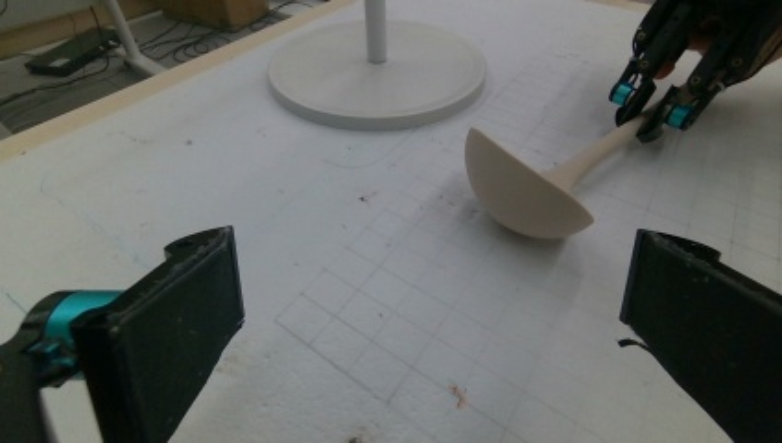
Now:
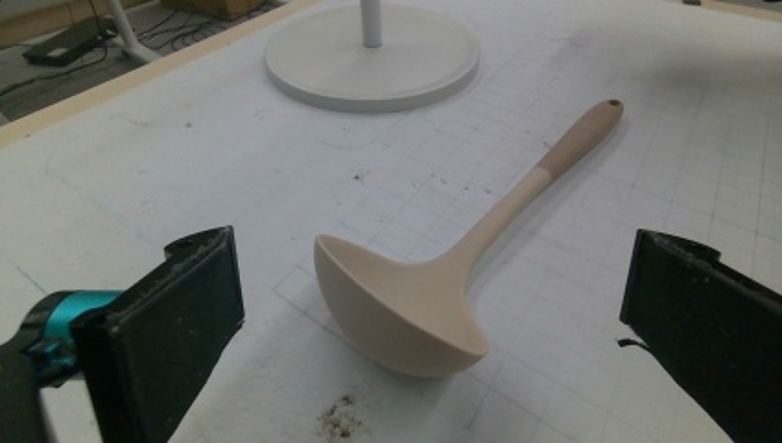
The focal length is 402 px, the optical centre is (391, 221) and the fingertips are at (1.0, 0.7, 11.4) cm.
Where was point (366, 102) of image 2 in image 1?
[371, 120]
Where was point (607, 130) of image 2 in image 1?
[619, 150]
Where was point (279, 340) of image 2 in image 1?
[282, 375]
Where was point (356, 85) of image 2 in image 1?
[361, 102]
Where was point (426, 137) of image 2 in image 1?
[433, 157]
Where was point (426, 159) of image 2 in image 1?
[434, 180]
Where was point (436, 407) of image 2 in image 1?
out of view
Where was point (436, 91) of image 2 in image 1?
[443, 108]
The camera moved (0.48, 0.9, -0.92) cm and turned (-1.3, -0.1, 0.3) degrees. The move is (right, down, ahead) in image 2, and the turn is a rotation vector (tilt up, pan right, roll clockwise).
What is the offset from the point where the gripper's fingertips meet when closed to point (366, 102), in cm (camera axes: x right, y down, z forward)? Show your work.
Same point in image 1: (371, 120)
Lens distortion: small
Without the rotation = (371, 120) rotated by (1.3, 0.1, -0.3) degrees = (371, 110)
Shift in y = 110 - 102 = 8 px, too small to triangulate
Estimated depth ~ 32.6 cm
Right of the camera = (x - centre x) * depth / focal length = (366 - 391) * 32.6 / 402 = -2.0 cm
Down from the camera = (y - centre y) * depth / focal length = (102 - 221) * 32.6 / 402 = -9.7 cm
Offset = (right, down, depth) - fingertips = (-2.0, -9.7, 32.6) - (1.0, 0.7, 11.4) = (-3.0, -10.4, 21.2) cm
Between the fingers? no
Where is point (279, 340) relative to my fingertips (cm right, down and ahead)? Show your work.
Same point in image 1: (282, 375)
Lens distortion: small
Without the rotation = (282, 375) rotated by (1.3, 0.1, -0.3) degrees = (284, 365)
Shift in y = 365 - 340 = 25 px
Pixels from centre = 365 - 221 = 144 px
Depth = (focal length * move down - pixels from centre * move ahead) / shift = (402 * 0.9 - 144 * (-0.92)) / 25 = (361.8 - (-132.48)) / 25 = 494.28 / 25 = 19.8 cm
Right of the camera = (x - centre x) * depth / focal length = (279 - 391) * 19.8 / 402 = -5.5 cm
Down from the camera = (y - centre y) * depth / focal length = (340 - 221) * 19.8 / 402 = 5.9 cm
Offset = (right, down, depth) - fingertips = (-5.5, 5.9, 19.8) - (1.0, 0.7, 11.4) = (-6.5, 5.2, 8.4) cm
Between the fingers? no
